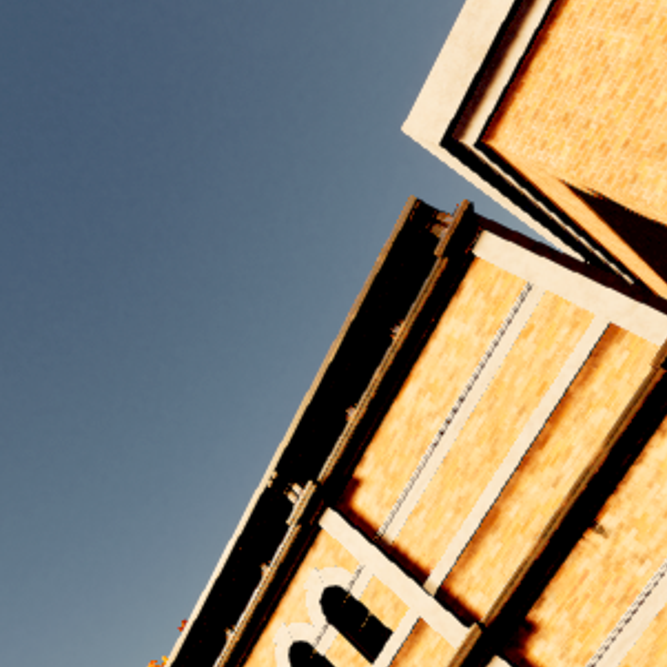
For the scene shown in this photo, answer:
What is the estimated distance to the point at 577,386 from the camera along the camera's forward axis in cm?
793

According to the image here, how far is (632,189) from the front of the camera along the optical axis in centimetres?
805

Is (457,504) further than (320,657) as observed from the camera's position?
No

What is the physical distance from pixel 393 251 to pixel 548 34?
2980mm

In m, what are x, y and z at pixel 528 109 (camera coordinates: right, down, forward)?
(2.25, -2.54, 8.92)

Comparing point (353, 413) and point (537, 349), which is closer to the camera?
point (537, 349)

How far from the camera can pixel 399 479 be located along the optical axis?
29.4 feet

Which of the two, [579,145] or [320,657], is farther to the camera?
[320,657]

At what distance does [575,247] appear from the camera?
1337 centimetres

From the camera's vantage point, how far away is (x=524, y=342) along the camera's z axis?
837cm

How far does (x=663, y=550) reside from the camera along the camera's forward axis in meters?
7.12

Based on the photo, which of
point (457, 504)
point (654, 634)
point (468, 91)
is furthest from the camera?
point (468, 91)

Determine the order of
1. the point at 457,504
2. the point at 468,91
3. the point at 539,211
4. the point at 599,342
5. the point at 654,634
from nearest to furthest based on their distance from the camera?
the point at 654,634 < the point at 599,342 < the point at 457,504 < the point at 468,91 < the point at 539,211

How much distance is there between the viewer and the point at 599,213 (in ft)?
32.9

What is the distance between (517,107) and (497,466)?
426 centimetres

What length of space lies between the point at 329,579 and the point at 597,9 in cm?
751

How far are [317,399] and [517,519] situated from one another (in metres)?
3.05

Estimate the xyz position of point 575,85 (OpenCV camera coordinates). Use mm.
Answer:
(2688, -2712, 8647)

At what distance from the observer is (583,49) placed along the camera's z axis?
867cm

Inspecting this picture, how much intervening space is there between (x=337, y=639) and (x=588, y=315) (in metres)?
5.13

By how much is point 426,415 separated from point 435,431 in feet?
0.76

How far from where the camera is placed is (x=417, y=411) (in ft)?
29.5

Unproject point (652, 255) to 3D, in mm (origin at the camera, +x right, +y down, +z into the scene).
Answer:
(4769, -1068, 11297)
